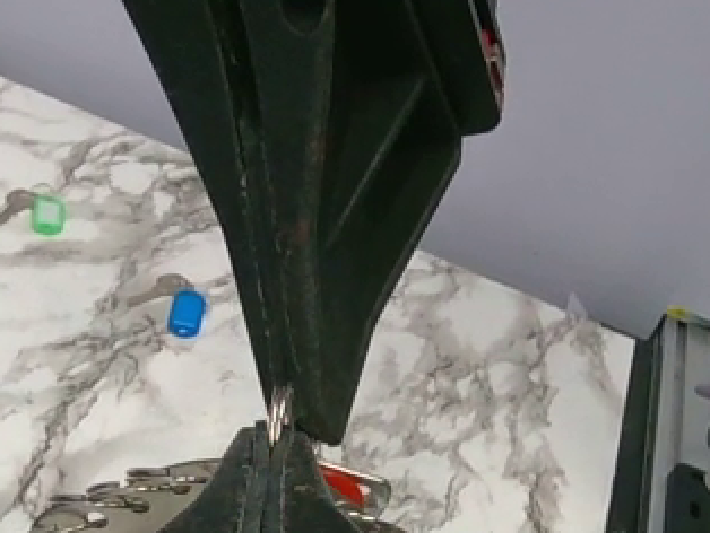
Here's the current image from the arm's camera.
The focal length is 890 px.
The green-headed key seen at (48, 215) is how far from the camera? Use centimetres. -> 66
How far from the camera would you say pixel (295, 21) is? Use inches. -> 6
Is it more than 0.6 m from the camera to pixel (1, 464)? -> no
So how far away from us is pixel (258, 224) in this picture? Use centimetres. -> 17
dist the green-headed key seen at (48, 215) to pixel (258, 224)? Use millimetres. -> 542
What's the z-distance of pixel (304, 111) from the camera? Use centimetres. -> 16
